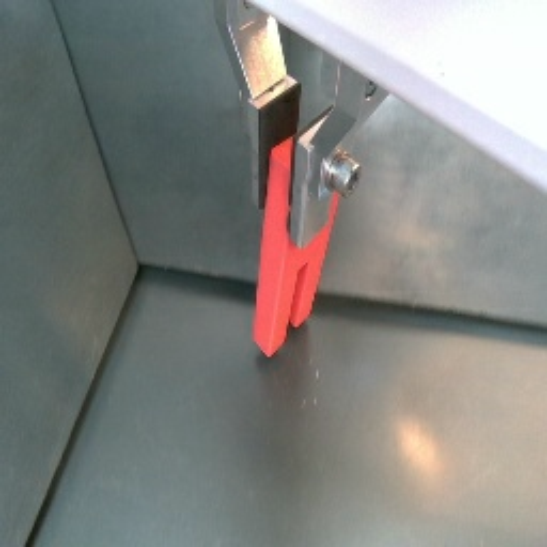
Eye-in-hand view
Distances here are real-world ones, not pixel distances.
### Tell me how far it is between the spot at pixel [483, 308] and the spot at pixel [236, 251].
165 mm.

### closer to camera: the spot at pixel [483, 342] or the spot at pixel [229, 471]?
The spot at pixel [229, 471].

### Which one is more distant from the lens: the spot at pixel [144, 475] or the spot at pixel [483, 308]?
The spot at pixel [483, 308].

### Camera distance of the spot at pixel [236, 251]?
231 mm.

### Estimate the true distance between the spot at pixel [229, 471] and the spot at pixel [191, 255].
111 mm.

